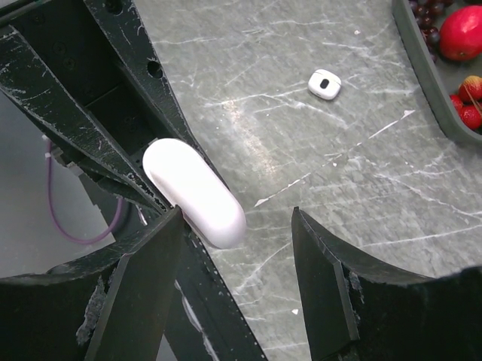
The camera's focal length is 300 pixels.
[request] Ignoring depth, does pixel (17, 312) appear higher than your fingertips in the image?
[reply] No.
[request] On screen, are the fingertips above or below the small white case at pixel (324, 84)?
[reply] Below.
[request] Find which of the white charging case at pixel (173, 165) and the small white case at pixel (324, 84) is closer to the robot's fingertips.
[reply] The white charging case.
